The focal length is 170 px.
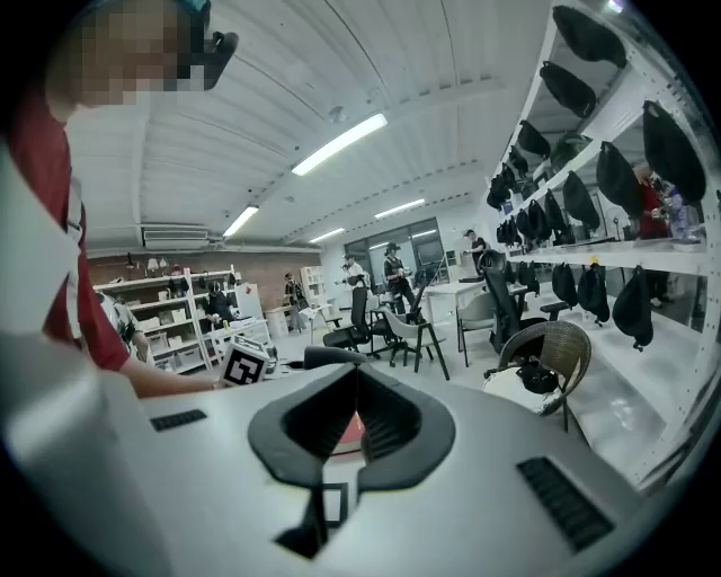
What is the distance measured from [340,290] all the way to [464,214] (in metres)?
3.996

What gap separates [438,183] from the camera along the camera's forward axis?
3030 mm

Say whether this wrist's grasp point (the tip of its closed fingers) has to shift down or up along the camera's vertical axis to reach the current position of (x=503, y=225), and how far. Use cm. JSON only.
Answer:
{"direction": "up", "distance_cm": 62.6}

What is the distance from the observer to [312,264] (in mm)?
5597

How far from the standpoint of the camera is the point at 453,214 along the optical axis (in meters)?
4.022

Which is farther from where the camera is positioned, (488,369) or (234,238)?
(234,238)

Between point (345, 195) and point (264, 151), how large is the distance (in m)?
1.938

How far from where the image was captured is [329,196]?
3.255 m

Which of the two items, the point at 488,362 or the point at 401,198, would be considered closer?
the point at 488,362

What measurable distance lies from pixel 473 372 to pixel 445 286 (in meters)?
1.271

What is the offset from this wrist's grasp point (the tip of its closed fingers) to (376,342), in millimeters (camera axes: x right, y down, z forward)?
(287, 953, 2610)

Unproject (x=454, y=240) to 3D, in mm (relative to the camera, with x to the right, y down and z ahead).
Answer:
(2492, -1078, 4071)

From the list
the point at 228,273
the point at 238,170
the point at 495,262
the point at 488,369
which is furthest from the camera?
the point at 228,273

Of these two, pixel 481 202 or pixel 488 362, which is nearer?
pixel 488 362

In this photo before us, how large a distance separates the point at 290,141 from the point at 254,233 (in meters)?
3.126

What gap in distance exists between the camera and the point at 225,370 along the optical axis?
0.200 metres

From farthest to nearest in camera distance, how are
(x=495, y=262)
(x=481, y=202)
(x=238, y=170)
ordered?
(x=481, y=202)
(x=238, y=170)
(x=495, y=262)

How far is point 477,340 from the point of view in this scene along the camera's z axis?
6.440 ft

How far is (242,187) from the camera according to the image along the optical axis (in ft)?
7.135

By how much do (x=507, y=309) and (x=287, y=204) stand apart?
3.752 m

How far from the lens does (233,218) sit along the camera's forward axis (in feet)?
9.663

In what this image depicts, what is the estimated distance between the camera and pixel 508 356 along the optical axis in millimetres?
806

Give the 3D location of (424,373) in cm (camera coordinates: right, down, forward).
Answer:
(68.6, 98.5, 162.1)

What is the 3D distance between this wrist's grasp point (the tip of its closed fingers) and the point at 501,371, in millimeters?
1187

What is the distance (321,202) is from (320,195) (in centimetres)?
28.3

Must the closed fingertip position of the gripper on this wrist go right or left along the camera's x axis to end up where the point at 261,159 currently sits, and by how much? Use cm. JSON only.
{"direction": "left", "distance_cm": 128.2}

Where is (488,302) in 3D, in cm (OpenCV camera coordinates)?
(114.0, 18.8, 129.2)
